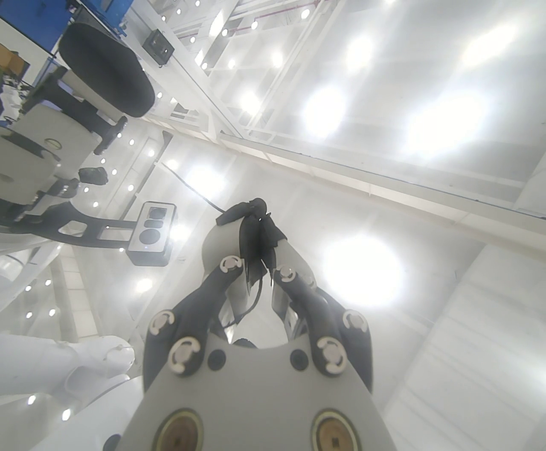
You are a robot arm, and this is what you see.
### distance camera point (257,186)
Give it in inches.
Roughly 192.7 inches from the viewpoint.

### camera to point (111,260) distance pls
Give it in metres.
Roughly 5.807 metres.

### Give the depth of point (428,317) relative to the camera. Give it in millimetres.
Depth: 3745 millimetres.

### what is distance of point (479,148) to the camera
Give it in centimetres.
The depth is 299.9 centimetres.

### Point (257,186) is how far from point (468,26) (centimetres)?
Estimated: 444.5 centimetres.

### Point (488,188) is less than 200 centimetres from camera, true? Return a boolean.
False

